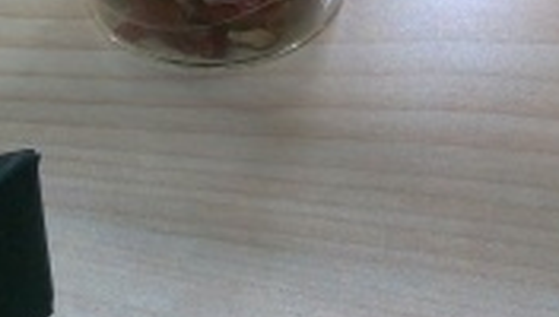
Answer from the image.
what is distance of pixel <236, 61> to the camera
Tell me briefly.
The picture puts pixel <236, 61> at a depth of 15.6 cm.

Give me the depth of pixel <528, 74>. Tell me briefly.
The scene depth at pixel <528, 74> is 15.5 cm.

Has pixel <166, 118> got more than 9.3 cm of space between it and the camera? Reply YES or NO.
YES

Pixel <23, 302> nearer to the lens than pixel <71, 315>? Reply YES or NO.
YES

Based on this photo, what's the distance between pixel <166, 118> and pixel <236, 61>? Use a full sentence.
The segment joining pixel <166, 118> and pixel <236, 61> has a length of 2.1 cm.

